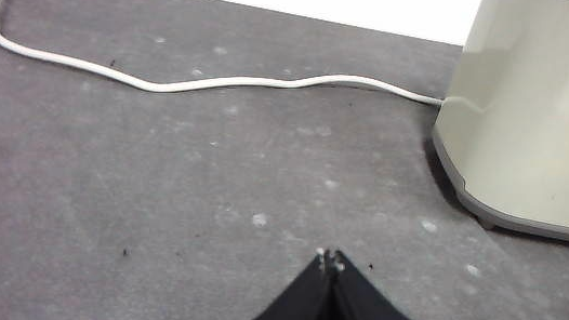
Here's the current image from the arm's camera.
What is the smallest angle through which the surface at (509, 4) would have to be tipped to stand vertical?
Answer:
2°
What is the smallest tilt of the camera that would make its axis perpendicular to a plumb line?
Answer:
32°
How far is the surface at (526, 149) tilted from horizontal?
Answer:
90°
